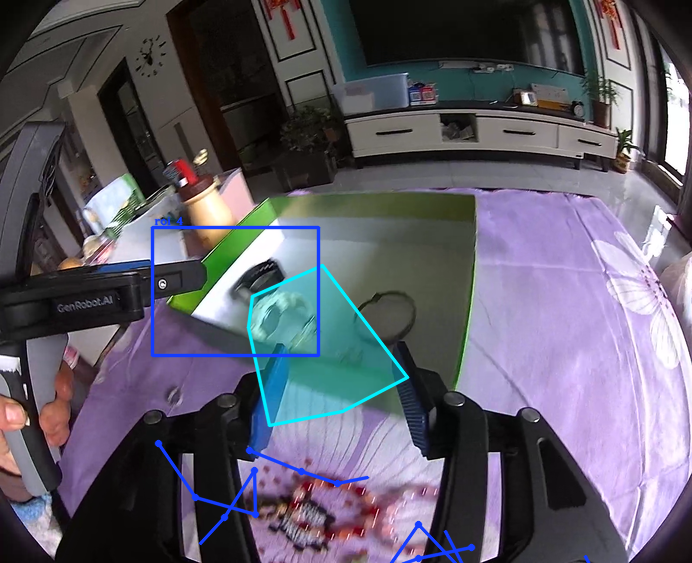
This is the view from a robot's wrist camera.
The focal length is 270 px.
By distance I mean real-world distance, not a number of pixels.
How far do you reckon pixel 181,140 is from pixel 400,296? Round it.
Approx. 10 ft
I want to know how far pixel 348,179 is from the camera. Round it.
Approx. 6 ft
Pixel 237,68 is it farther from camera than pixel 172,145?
Yes
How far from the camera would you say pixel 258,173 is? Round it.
Approx. 8 ft
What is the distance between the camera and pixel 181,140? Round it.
Approx. 7 ft
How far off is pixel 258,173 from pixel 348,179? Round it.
Approx. 4 ft
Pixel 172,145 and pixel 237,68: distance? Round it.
Approx. 6 ft
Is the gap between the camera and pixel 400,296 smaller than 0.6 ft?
No
